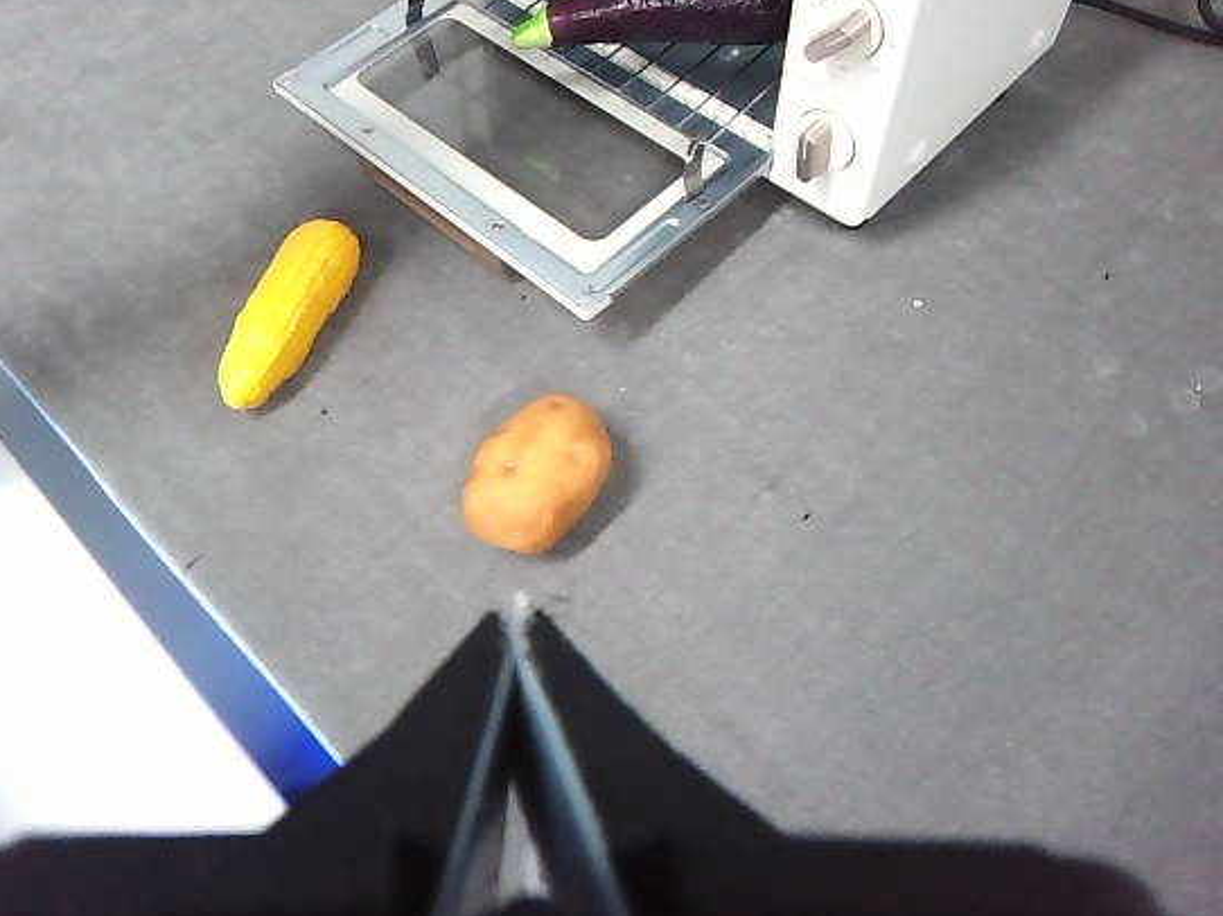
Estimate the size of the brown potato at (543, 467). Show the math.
Physical span ≈ 8.8 cm
Edges: (476, 535), (597, 414)
Apparent span = √((597 − 476)² + (535 − 414)²) = 171 px
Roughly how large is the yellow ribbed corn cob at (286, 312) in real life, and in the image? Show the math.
Physical span ≈ 13.0 cm
Edges: (229, 406), (341, 223)
Apparent span = √((341 − 229)² + (406 − 223)²) = 215 px
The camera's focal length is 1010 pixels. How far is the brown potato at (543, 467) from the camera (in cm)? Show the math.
Depth = focal length × physical span / apparent span = 1010 × 8.8 / 171 = 52.0 cm
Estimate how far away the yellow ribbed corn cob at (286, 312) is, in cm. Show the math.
Depth = focal length × physical span / apparent span = 1010 × 13.0 / 215 = 61.1 cm
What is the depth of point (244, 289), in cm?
63.9
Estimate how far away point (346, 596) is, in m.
0.53
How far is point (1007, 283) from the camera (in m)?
0.59
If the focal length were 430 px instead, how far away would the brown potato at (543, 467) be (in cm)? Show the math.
Depth = focal length × physical span / apparent span = 430 × 8.8 / 171 = 22.1 cm
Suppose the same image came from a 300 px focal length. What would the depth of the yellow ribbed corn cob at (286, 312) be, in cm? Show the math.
Depth = focal length × physical span / apparent span = 300 × 13.0 / 215 = 18.1 cm
